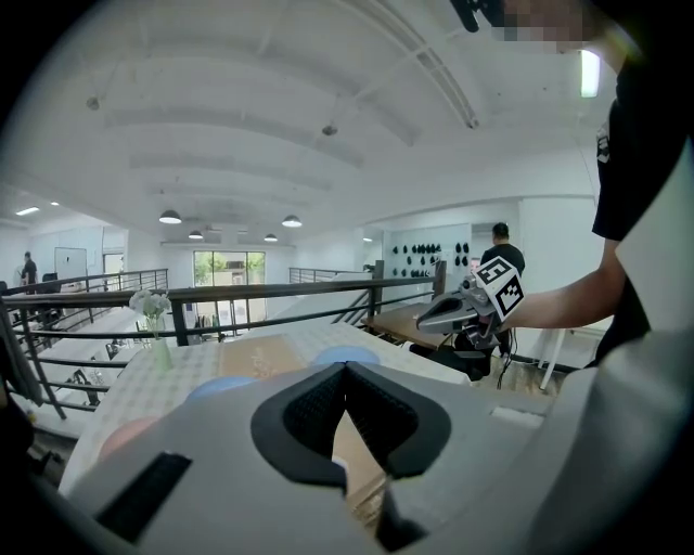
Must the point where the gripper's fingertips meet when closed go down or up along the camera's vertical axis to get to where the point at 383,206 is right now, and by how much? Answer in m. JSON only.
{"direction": "up", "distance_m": 1.581}

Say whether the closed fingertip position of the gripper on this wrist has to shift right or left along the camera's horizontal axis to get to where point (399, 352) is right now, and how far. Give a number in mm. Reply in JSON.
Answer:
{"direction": "right", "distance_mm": 242}

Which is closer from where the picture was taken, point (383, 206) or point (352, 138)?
point (352, 138)

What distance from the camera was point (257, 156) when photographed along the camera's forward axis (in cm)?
267.9

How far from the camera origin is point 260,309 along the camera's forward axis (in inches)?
214.04

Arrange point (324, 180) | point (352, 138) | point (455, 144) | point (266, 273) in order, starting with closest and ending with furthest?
point (455, 144) → point (352, 138) → point (324, 180) → point (266, 273)

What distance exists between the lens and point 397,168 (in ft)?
9.291

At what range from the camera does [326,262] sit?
492.2 centimetres

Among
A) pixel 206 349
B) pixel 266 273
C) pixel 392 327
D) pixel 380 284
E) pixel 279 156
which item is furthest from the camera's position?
pixel 266 273

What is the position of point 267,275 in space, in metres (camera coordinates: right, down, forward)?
(-2.869, -0.095, 5.650)

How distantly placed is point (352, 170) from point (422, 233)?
230.4 cm

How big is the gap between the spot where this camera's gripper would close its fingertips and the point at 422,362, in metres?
0.676

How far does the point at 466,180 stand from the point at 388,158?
63.83 inches

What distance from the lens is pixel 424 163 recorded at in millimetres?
2445

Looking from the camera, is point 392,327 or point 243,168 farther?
point 243,168

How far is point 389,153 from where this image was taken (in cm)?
283.7

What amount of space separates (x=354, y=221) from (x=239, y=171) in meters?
2.957

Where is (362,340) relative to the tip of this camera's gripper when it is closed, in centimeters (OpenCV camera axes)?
(8.0, 28.0, 73.2)

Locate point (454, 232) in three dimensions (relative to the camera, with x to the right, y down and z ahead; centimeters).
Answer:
(250.8, -106.4, 332.6)

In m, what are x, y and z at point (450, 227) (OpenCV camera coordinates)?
(2.449, -1.210, 3.395)

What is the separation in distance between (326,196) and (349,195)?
34.41 inches

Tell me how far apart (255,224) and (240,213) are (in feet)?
2.462

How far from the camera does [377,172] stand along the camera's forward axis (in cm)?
315.8

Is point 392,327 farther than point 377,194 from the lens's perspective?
No

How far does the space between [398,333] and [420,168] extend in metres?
2.992

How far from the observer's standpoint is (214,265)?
4.881 m

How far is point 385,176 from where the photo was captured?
3064 mm
